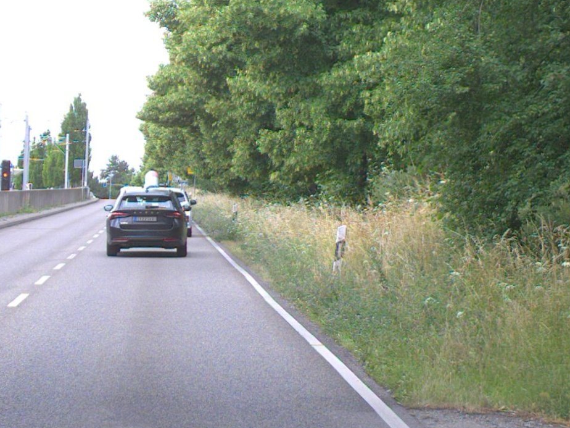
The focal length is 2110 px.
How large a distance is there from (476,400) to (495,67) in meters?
6.16

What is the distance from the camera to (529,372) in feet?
53.2

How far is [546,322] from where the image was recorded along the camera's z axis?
56.3 feet

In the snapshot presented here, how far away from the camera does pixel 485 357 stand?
57.6ft

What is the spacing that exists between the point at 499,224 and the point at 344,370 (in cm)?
451

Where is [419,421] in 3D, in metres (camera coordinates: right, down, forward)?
(0.89, 1.37, 14.12)

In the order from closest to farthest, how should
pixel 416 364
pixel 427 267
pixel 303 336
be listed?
pixel 416 364
pixel 303 336
pixel 427 267

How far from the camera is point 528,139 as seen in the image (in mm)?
21822

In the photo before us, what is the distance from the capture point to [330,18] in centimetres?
3942

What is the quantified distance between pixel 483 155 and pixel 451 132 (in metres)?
1.42

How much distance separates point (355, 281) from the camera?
979 inches

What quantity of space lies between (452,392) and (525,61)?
7.61 meters

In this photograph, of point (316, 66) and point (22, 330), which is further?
point (316, 66)

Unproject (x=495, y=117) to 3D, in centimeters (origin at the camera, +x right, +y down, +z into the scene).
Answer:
(207, -95, 2096)

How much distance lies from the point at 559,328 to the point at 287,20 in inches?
909

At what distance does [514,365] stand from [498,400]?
1579 millimetres

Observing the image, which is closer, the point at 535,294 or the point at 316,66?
the point at 535,294

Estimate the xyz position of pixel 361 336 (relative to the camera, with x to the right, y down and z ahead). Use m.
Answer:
(0.74, 1.17, 20.49)

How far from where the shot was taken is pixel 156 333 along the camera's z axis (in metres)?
22.1

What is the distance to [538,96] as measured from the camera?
2104 cm

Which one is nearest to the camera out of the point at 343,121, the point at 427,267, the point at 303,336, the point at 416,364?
the point at 416,364

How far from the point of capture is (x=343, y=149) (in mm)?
39766

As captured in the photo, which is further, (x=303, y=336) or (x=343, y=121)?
(x=343, y=121)
